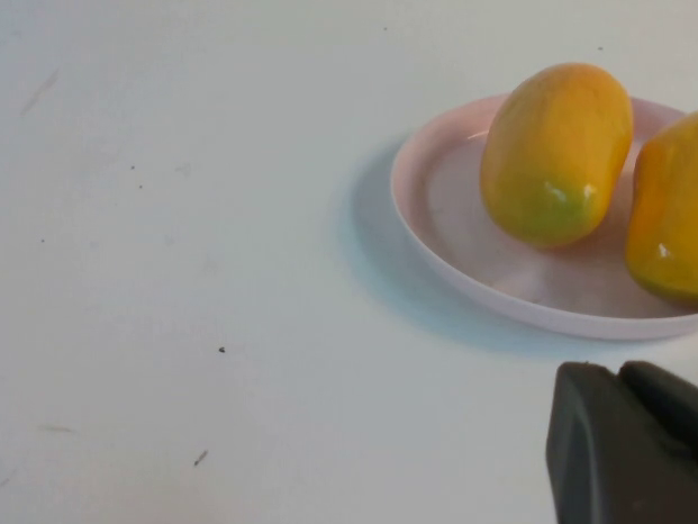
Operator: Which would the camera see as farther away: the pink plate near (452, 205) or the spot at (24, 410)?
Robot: The pink plate near (452, 205) is further away.
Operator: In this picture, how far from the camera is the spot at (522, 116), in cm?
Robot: 31 cm, roughly.
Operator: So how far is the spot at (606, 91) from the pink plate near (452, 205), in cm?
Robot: Approximately 9 cm.
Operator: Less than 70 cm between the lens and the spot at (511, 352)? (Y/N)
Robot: Y.
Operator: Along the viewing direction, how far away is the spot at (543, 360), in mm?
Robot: 279 mm.
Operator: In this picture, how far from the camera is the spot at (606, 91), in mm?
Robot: It's about 315 mm away.
